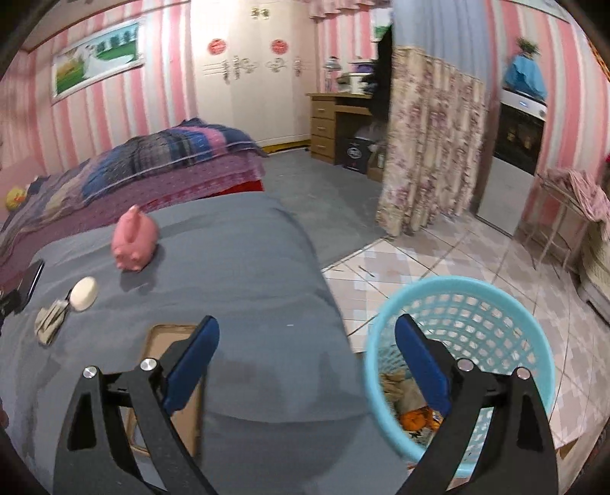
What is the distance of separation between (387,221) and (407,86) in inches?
26.16

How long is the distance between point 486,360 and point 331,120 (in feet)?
7.39

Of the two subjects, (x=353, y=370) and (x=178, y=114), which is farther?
(x=178, y=114)

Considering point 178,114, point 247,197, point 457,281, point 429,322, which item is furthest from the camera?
point 178,114

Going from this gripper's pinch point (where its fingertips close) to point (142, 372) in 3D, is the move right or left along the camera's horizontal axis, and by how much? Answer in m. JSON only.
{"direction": "left", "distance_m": 0.059}

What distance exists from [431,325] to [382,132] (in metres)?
1.95

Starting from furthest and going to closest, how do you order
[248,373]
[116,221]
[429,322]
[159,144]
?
[159,144] → [116,221] → [429,322] → [248,373]

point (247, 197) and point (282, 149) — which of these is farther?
point (282, 149)

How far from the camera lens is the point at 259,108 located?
7.683 feet

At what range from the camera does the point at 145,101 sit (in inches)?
76.06

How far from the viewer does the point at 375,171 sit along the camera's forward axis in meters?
1.89

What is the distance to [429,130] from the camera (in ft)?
2.82

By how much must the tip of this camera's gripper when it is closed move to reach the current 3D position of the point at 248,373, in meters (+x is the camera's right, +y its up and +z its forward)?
(-0.053, -0.076, 0.059)

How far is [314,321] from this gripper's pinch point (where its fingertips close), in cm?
11.4

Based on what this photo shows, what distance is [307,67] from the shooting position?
91.76 inches

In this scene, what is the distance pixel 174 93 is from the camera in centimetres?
210.7

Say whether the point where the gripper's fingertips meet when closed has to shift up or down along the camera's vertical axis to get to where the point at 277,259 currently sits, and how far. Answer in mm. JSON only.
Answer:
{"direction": "up", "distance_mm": 24}

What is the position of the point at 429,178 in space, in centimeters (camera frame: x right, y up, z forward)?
(62.5, 36.1, 102.5)

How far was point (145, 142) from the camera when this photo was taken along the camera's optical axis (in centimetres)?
127.7

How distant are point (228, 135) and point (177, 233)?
995 mm

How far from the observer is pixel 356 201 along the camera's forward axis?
5.206 feet

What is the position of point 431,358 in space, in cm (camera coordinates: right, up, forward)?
(4.8, -4.1, 7.3)

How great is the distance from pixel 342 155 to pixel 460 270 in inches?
63.86

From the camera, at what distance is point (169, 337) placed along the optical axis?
0.691 ft

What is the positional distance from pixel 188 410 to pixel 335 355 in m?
0.15

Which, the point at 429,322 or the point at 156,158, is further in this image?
the point at 156,158

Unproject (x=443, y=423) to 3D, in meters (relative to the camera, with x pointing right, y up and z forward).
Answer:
(0.038, -0.047, 0.042)
